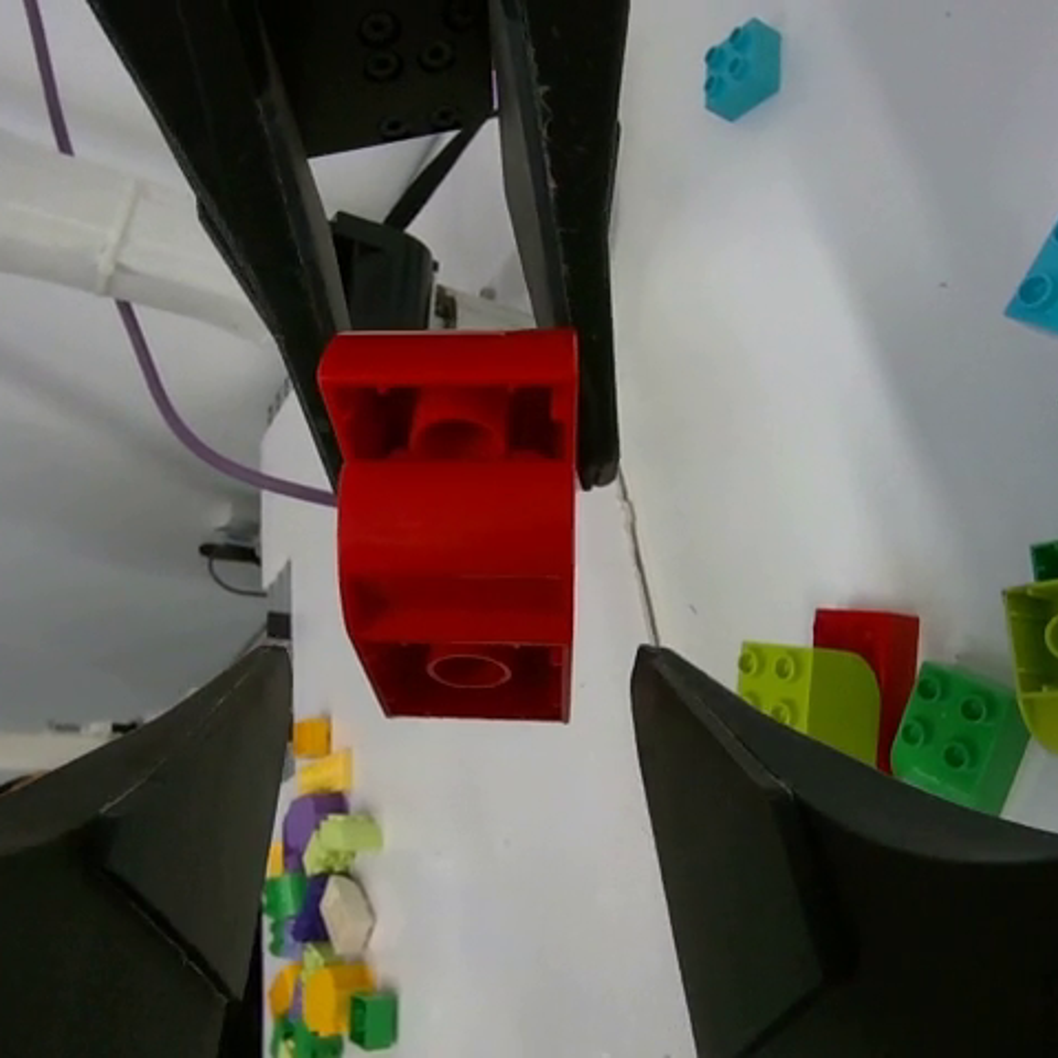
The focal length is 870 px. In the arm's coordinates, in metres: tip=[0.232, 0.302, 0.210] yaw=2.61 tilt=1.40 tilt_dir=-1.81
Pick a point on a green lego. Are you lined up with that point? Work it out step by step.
Green lego: at (962, 737)
Going straight down, the gripper lands at: (1038, 738)
Error right in the picture ≈ -0.031 m
Error up in the picture ≈ 0.006 m
Picture right, in the arm's axes = (cos(yaw), sin(yaw)) = (cos(2.61), sin(2.61)) = (-0.862, 0.507)
Picture up, in the arm's axes = (-sin(yaw), cos(yaw)) = (-0.507, -0.862)
Move = error right × picture right + error up × picture up = -0.031 × (-0.862, 0.507) + 0.006 × (-0.507, -0.862) = (0.024, -0.021) m
New position = tip + move = (0.232, 0.302) + (0.024, -0.021) = (0.256, 0.281) m
Length of the move = √(0.024² + (-0.021)²) = 0.032 m
Lined up (within 0.02 m)? 0.032 ≥ 0.02, so no
